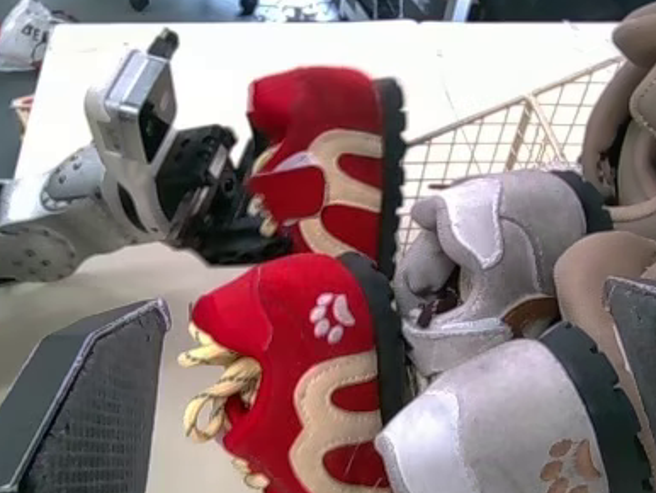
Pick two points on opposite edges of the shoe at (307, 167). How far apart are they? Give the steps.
Real span ~ 6.4 cm
Opposite edges: (254, 164), (401, 174)
Span in pixels = sqrt((401 - 254)**2 + (174 - 164)**2) = 147 px
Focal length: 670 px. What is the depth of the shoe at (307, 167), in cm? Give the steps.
Distance from the camera = focal length * real span / span in pixels = 670 * 6.4 / 147 = 29.2 cm
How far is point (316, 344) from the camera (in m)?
0.225
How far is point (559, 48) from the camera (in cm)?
75.0
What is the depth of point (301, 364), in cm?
22.4
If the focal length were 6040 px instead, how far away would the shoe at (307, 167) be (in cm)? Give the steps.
Distance from the camera = focal length * real span / span in pixels = 6040 * 6.4 / 147 = 263.0 cm
